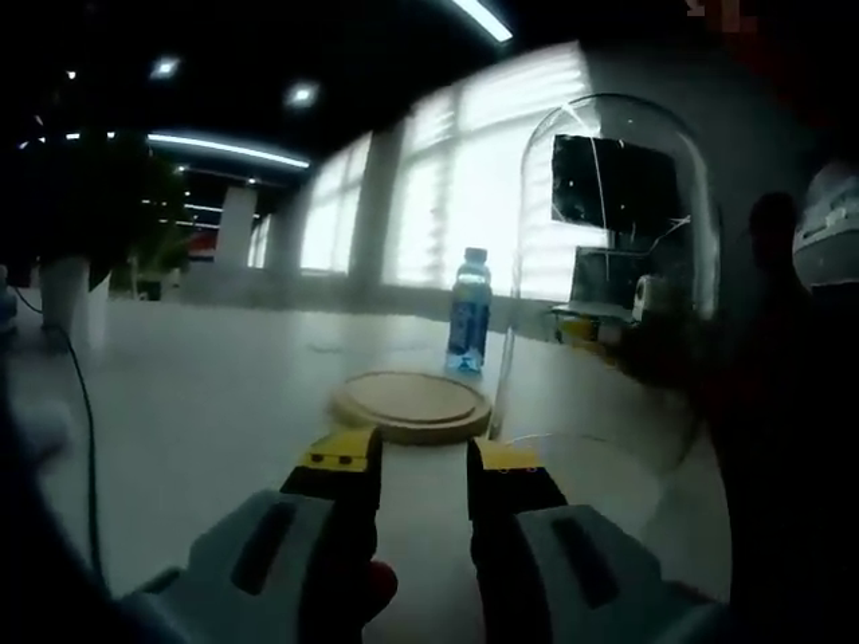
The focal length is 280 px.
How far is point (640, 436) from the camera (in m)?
0.23
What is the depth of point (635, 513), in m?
0.12
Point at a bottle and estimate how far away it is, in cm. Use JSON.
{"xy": [467, 311], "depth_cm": 47.4}
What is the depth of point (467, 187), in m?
1.75
